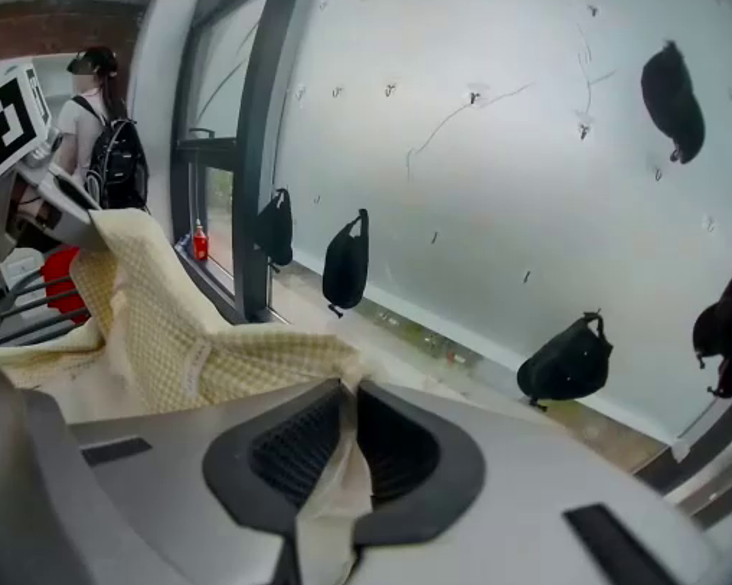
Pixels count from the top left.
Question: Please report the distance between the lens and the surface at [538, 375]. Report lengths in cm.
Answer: 41 cm.

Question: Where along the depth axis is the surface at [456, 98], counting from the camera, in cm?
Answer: 33 cm.

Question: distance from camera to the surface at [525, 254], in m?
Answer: 0.38 m.

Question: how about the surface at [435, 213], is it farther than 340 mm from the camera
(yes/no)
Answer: Yes.

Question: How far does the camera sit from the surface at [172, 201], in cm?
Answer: 102 cm.

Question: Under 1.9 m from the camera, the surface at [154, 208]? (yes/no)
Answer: Yes.

